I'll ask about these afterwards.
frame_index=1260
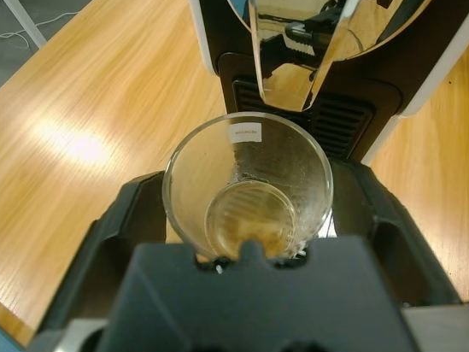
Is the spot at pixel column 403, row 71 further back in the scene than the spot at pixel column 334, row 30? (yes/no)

Yes.

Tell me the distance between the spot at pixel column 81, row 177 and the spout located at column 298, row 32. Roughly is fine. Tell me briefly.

The distance is about 24 centimeters.

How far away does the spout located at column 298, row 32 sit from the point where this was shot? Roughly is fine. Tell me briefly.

7 centimeters from the camera.

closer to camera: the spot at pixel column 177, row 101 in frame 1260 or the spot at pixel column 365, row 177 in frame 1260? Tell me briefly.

The nearer one is the spot at pixel column 365, row 177 in frame 1260.

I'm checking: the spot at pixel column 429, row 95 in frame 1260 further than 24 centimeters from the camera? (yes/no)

No.

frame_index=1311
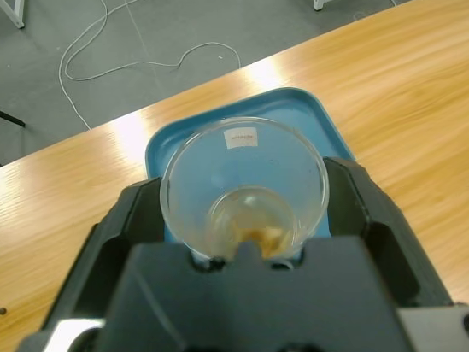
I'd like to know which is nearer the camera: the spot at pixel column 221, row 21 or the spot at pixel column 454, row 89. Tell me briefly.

The spot at pixel column 454, row 89 is nearer.

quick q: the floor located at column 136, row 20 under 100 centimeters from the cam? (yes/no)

No.

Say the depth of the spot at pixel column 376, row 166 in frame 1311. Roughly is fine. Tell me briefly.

Approximately 21 centimeters.

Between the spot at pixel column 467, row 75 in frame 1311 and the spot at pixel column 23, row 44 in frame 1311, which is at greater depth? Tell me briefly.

My answer is the spot at pixel column 23, row 44 in frame 1311.

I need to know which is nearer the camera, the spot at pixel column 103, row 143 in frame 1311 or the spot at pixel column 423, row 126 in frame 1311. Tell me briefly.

The spot at pixel column 423, row 126 in frame 1311 is nearer.

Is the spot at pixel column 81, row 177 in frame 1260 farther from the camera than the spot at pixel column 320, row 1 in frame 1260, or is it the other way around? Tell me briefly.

The spot at pixel column 81, row 177 in frame 1260 is the more distant one.

